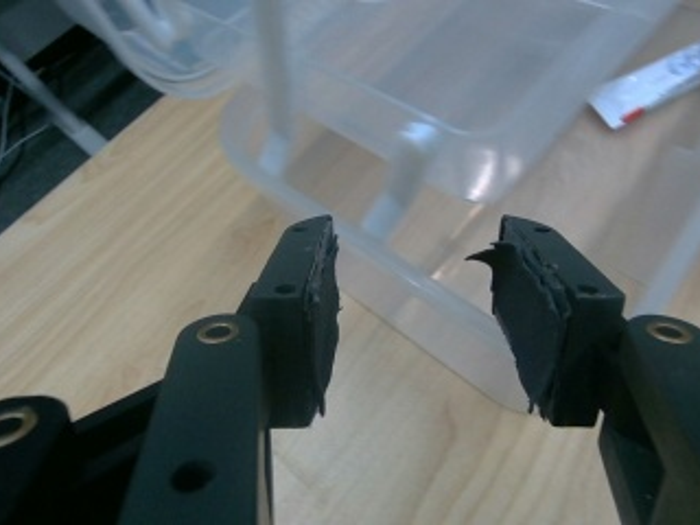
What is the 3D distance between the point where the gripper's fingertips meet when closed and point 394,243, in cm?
16.9

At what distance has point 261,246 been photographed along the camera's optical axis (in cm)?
30.4

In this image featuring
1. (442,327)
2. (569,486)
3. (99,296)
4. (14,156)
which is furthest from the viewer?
(14,156)

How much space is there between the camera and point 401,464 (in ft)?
0.711

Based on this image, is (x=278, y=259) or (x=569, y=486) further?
(x=569, y=486)

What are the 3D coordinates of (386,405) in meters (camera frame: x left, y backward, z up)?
(-0.018, -0.233, -0.070)

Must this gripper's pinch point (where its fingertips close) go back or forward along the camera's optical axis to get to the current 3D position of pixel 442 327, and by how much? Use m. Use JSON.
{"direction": "forward", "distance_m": 0.135}

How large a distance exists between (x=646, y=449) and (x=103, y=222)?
1.192ft

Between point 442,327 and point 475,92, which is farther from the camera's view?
point 475,92

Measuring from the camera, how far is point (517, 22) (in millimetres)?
347

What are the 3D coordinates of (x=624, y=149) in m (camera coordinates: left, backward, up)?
(-0.164, -0.272, 0.067)

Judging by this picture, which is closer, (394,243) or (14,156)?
(394,243)

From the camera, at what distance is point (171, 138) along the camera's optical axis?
0.381 metres

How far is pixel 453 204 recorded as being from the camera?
28.2 centimetres

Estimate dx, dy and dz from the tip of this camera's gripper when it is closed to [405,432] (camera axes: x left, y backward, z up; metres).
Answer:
(-0.009, -0.113, -0.079)

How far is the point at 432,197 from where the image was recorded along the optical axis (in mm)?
288

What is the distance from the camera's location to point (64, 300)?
12.68 inches

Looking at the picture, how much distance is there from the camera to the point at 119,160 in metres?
0.384

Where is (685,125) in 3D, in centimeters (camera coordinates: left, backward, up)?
(-20.2, -27.0, 8.2)

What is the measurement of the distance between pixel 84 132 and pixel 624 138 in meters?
1.612

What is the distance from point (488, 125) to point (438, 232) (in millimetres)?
88

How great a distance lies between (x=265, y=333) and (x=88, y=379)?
0.830 feet

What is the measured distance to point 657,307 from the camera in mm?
220

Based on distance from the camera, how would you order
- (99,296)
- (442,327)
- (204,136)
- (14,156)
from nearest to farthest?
(442,327)
(99,296)
(204,136)
(14,156)

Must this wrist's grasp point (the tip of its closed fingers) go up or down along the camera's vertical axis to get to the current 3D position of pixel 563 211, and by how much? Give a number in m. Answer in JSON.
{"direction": "up", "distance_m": 0.031}

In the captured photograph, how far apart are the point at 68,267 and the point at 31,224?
0.215ft

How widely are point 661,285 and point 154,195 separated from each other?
0.328 metres
